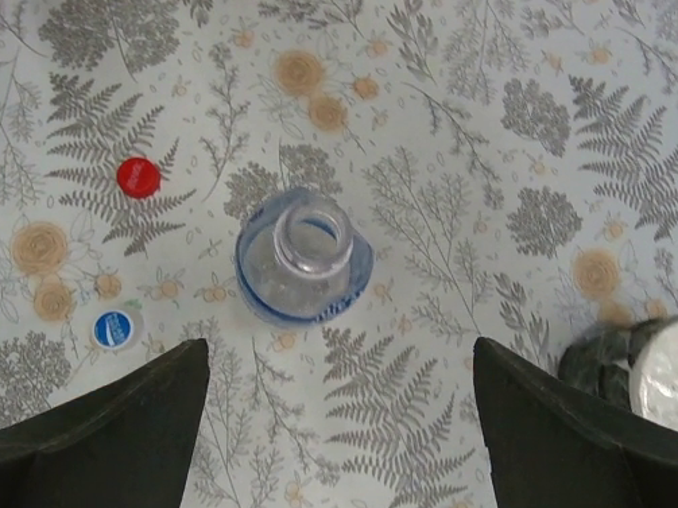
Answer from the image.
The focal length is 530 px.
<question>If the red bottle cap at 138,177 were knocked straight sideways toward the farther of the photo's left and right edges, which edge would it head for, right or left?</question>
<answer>Right</answer>
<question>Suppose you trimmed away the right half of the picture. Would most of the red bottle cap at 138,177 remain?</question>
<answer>Yes</answer>
